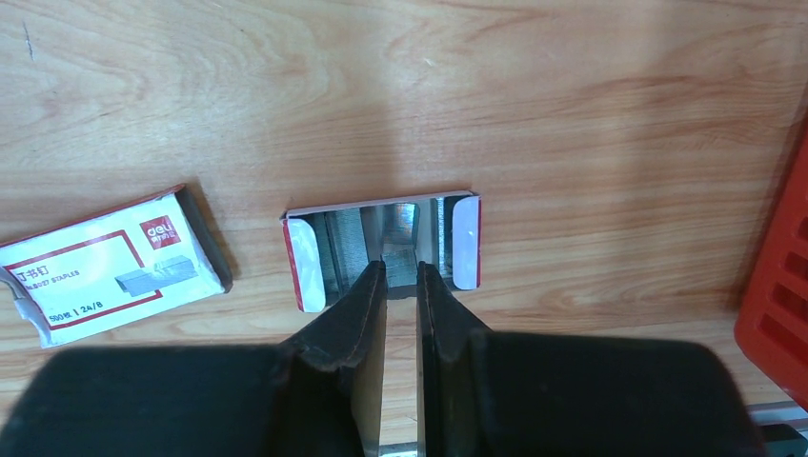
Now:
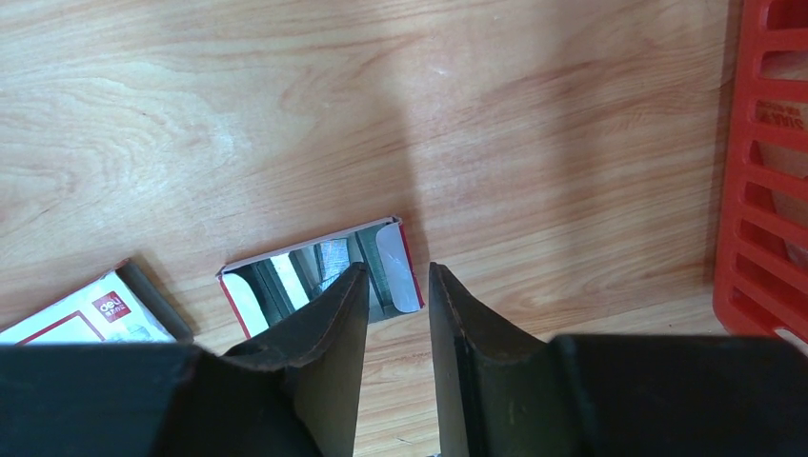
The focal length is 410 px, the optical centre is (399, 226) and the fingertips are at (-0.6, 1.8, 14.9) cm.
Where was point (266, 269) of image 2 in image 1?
[334, 221]
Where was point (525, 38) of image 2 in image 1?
[635, 40]
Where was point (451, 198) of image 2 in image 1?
[526, 184]
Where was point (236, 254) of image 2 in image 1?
[301, 201]
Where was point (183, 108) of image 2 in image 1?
[285, 33]
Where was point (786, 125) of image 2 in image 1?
out of view
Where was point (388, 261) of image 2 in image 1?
[458, 235]
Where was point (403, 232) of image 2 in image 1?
[480, 208]
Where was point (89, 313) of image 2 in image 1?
[133, 235]
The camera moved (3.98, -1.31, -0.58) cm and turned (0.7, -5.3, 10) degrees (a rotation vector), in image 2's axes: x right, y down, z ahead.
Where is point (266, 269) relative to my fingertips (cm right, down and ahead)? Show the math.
In image 1: (334, 221)
Lens distortion: small
With the camera's turn undone = (334, 221) rotated by (-0.7, 5.3, -10) degrees = (373, 234)
Parallax in x = 373 - 266 = 107 px
Pixels from centre = 373 - 399 = -26 px
Depth = (focal length * move right - pixels from centre * move ahead) / parallax = (410 * 3.98 - (-26) * (-0.58)) / 107 = (1631.8 - 15.08) / 107 = 1616.72 / 107 = 15.1 cm
Right of the camera = (x - centre x) * depth / focal length = (266 - 399) * 15.1 / 410 = -4.9 cm
Down from the camera = (y - centre y) * depth / focal length = (269 - 226) * 15.1 / 410 = 1.6 cm
From the fingertips = (right, down, depth) - fingertips = (-4.9, 1.6, 15.1) - (-0.6, 1.8, 14.9) = (-4.3, -0.2, 0.2) cm
Between the fingers? maybe
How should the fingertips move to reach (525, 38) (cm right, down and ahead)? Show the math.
In image 1: (635, 40)
Lens distortion: small
With the camera's turn undone = (635, 40) rotated by (-0.7, 5.3, -10) degrees = (648, -8)
Parallax in x = 648 - 525 = 123 px
Pixels from centre = 648 - 399 = 249 px
Depth = (focal length * move right - pixels from centre * move ahead) / parallax = (410 * 3.98 - 249 * (-0.58)) / 123 = (1631.8 - (-144.42)) / 123 = 1776.22 / 123 = 14.4 cm
Right of the camera = (x - centre x) * depth / focal length = (525 - 399) * 14.4 / 410 = 4.4 cm
Down from the camera = (y - centre y) * depth / focal length = (38 - 226) * 14.4 / 410 = -6.6 cm
From the fingertips = (right, down, depth) - fingertips = (4.4, -6.6, 14.4) - (-0.6, 1.8, 14.9) = (5.0, -8.4, -0.5) cm
Between the fingers? no
